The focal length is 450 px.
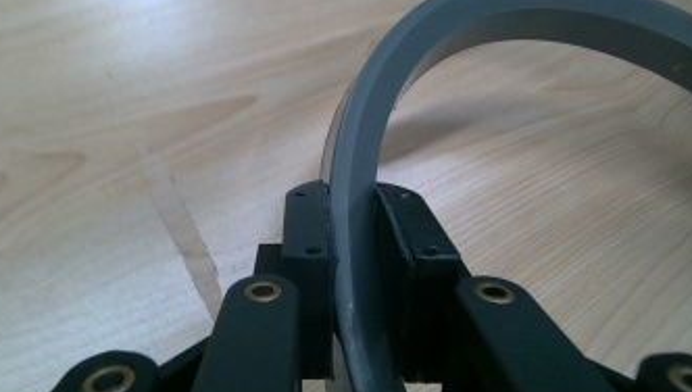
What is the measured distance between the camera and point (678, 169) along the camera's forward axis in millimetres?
254

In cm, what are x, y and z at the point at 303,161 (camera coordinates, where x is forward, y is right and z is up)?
(18.5, -1.8, 1.4)

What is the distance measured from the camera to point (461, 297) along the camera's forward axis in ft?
0.234

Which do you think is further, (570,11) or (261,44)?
(261,44)

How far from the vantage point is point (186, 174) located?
167 mm

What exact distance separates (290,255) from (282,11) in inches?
7.00

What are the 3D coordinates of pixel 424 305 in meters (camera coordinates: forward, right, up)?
(0.076, 0.013, -0.018)

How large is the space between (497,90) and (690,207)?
0.114m

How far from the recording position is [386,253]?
0.087 m

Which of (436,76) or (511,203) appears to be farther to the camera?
(436,76)

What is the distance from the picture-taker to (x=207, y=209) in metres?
0.164

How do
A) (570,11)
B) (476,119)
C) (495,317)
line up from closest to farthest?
(495,317) < (570,11) < (476,119)

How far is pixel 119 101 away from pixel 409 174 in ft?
0.403

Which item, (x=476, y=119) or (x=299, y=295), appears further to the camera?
(x=476, y=119)

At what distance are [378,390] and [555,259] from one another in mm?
149

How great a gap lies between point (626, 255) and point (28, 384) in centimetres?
23.9

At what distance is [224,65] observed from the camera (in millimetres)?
195

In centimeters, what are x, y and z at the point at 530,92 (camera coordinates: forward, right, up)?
(24.7, 9.7, 5.5)

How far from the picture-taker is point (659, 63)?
17.8cm

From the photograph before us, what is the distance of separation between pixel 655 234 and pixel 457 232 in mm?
107

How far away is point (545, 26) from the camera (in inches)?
6.58

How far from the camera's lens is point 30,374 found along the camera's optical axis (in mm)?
124

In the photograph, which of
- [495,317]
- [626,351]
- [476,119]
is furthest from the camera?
[476,119]
